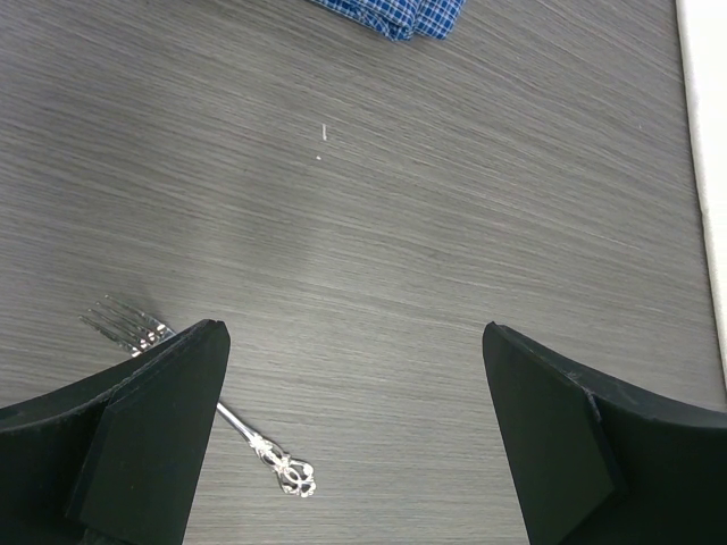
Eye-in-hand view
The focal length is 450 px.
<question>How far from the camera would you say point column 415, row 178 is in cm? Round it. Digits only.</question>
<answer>33</answer>
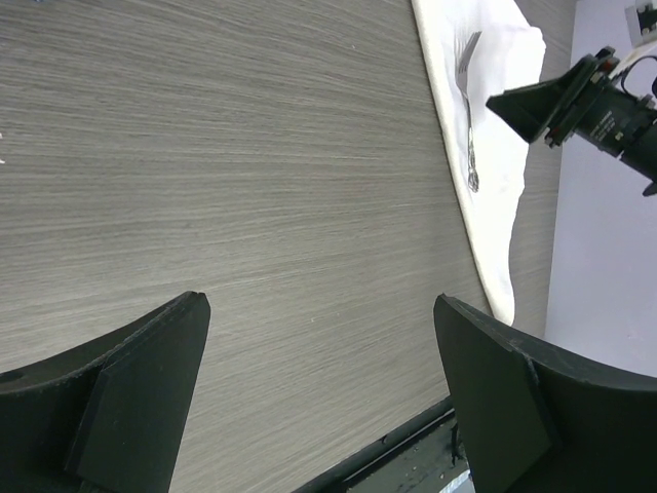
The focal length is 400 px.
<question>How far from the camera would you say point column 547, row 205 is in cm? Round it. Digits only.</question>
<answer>75</answer>
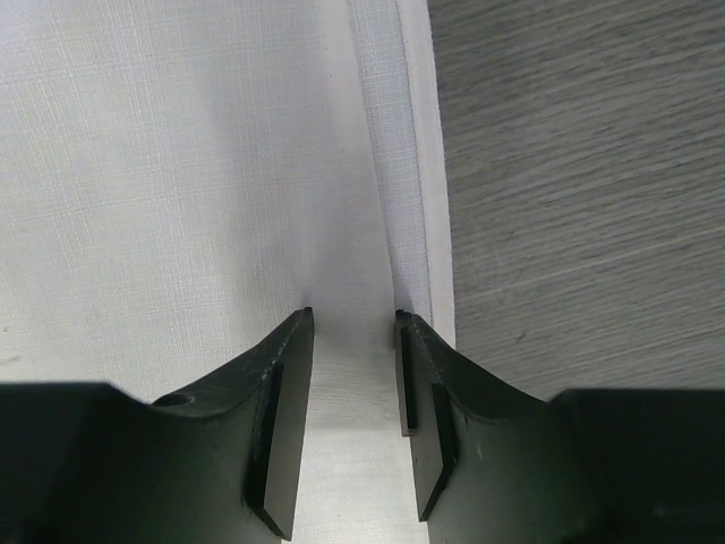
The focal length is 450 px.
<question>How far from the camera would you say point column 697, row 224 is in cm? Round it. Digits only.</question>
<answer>15</answer>
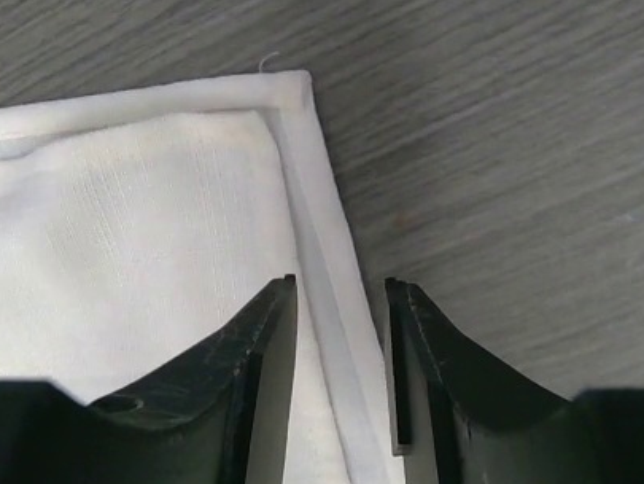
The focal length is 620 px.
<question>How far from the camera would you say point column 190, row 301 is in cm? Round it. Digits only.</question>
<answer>18</answer>
